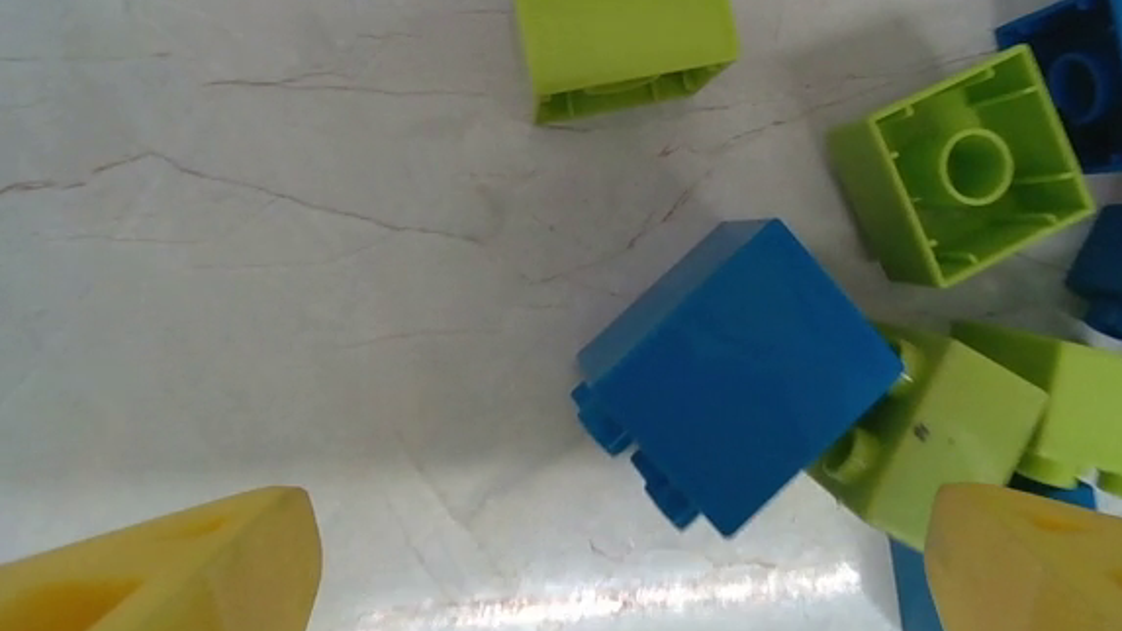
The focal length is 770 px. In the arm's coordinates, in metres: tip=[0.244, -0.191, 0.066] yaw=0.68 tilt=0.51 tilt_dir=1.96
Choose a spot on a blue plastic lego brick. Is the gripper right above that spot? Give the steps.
Blue plastic lego brick: at (735, 371)
Spot straight below the gripper: (576, 434)
Error right in the image ≈ 0.020 m
Error up in the image ≈ 0.016 m
Image right, in the arm's axes = (cos(yaw), sin(yaw)) = (cos(0.68), sin(0.68)) = (0.778, 0.629)
Image up, in the arm's axes = (-sin(yaw), cos(yaw)) = (-0.629, 0.778)
Move = error right × image right + error up × image up = 0.020 × (0.778, 0.629) + 0.016 × (-0.629, 0.778) = (0.005, 0.025) m
Goal = tip + move = (0.244, -0.191) + (0.005, 0.025) = (0.249, -0.166) m
Length of the move = √(0.005² + 0.025²) = 0.025 m
Lined up (within 0.02 m)? 0.025 ≥ 0.02, so no
